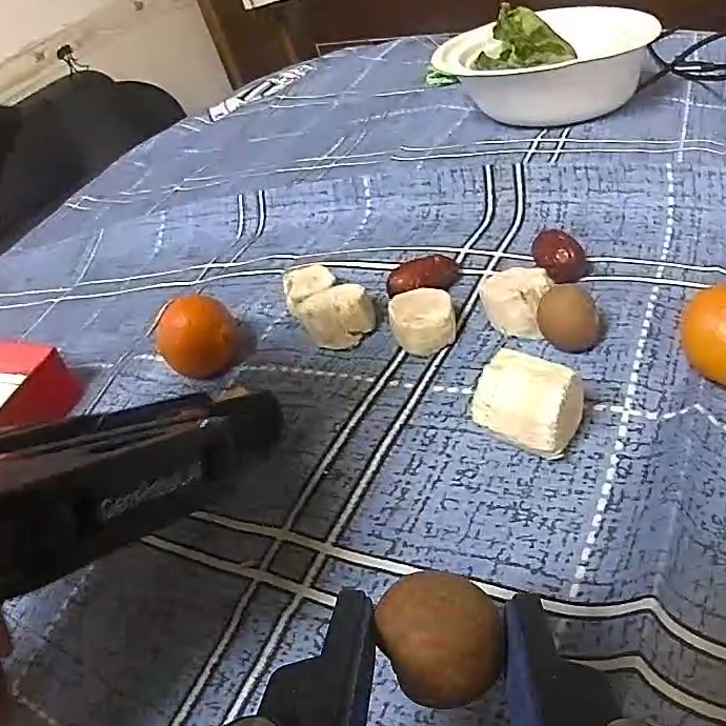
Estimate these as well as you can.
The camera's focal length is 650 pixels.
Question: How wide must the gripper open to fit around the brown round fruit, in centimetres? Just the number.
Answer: 2.1

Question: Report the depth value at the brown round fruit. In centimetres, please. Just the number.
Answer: 10.6

